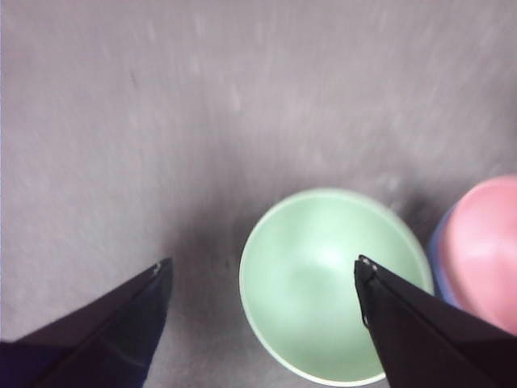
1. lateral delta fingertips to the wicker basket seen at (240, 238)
not in frame
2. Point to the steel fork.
not in view
